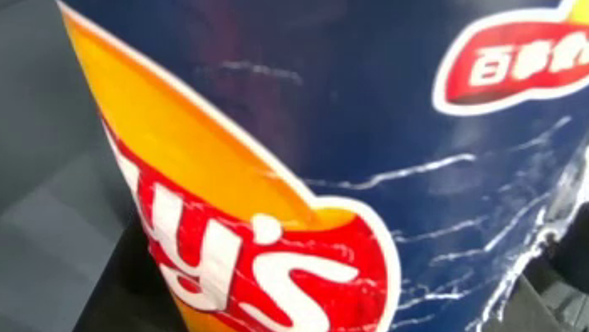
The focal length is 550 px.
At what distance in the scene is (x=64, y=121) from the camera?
37.5cm

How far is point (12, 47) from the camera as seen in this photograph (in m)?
0.40

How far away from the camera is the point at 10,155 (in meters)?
0.34

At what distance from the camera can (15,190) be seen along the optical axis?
32.3 cm

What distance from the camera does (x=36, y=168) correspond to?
34.0cm

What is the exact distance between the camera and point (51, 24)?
43.7cm

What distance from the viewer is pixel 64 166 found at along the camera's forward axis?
1.148 feet
